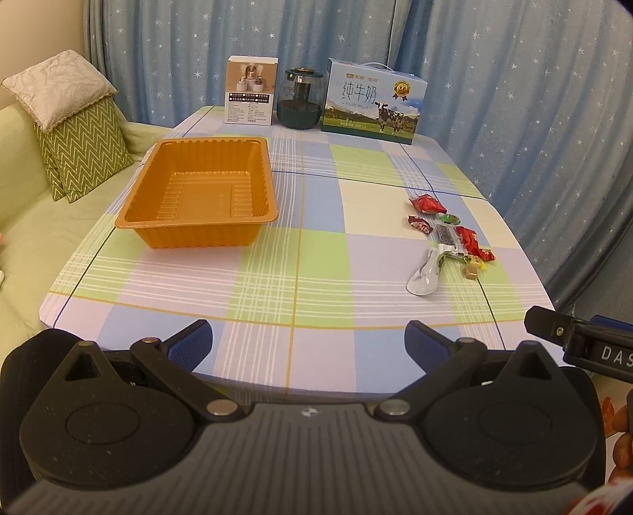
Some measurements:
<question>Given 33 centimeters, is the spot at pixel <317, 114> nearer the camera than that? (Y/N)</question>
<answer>N.</answer>
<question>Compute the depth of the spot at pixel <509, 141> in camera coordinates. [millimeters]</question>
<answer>844 millimeters, roughly.</answer>
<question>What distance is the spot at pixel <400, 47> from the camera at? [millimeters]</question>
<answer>Depth: 793 millimeters.</answer>
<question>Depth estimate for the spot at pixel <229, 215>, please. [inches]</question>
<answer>That's 17.6 inches.</answer>
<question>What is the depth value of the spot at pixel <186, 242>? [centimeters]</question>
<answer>37.3 centimeters.</answer>
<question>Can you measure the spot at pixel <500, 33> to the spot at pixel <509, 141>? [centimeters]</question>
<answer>Straight line: 40.4 centimeters.</answer>
